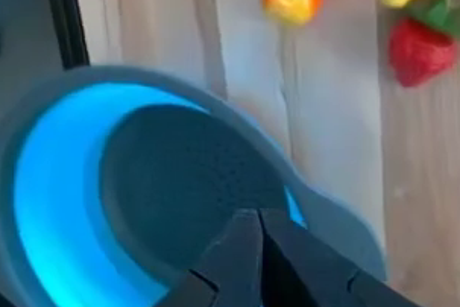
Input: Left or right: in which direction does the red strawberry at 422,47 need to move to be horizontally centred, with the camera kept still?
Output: left
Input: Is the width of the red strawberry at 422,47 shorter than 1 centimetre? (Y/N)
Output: N
